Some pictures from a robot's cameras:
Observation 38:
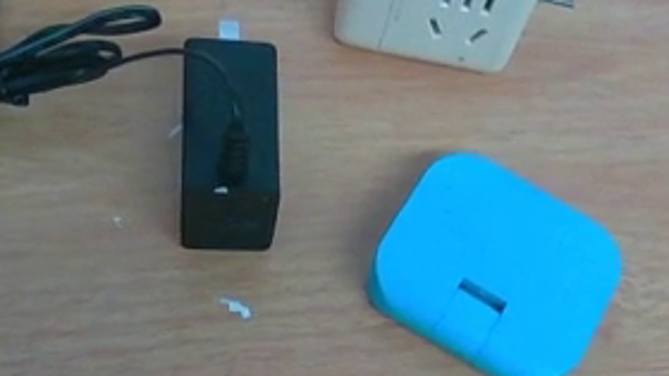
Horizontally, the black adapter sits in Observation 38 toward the left.
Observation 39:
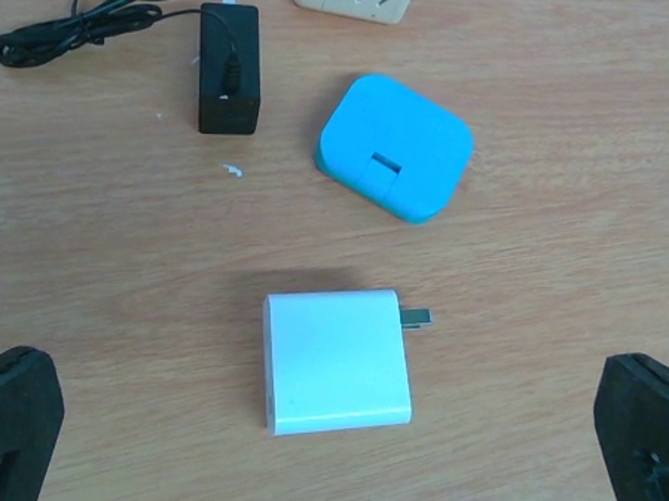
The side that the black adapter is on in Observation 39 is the left.
